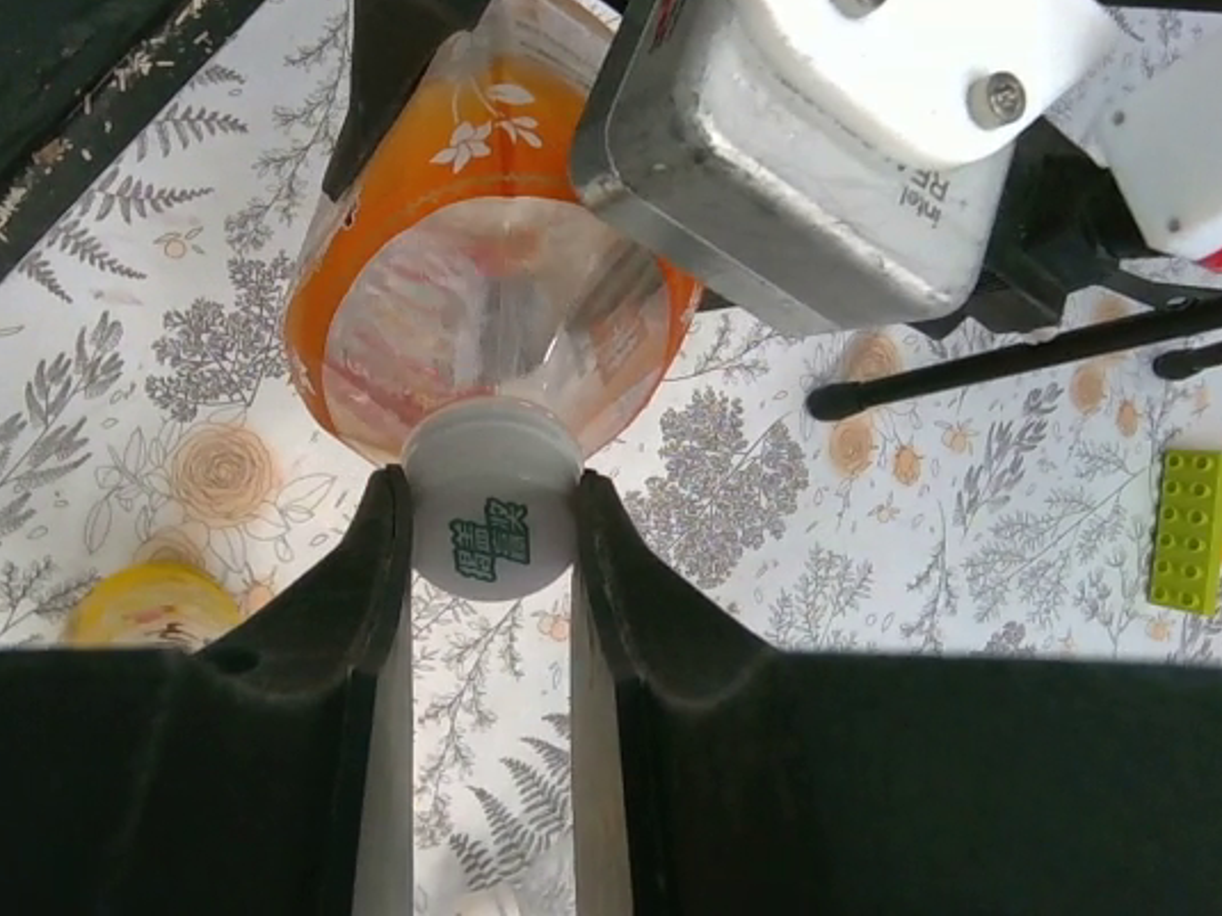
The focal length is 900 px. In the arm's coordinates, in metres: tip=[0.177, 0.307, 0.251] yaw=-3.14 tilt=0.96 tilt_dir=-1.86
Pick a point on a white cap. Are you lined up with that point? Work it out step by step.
White cap: at (494, 469)
Going straight down, the gripper lands at: (504, 493)
Error right in the image ≈ -0.006 m
Error up in the image ≈ 0.005 m
Image right, in the arm's axes = (cos(yaw), sin(yaw)) = (cos(-3.14), sin(-3.14)) = (-1.000, -0.002)
Image up, in the arm's axes = (-sin(yaw), cos(yaw)) = (0.002, -1.000)
Move = error right · image right + error up · image up = -0.006 · (-1.000, -0.002) + 0.005 · (0.002, -1.000) = (0.006, -0.005) m
New position = tip + move = (0.177, 0.307) + (0.006, -0.005) = (0.183, 0.302) m
Distance to move = √(0.006² + (-0.005)²) = 0.008 m
Lined up (within 0.02 m)? 0.008 < 0.02, so yes
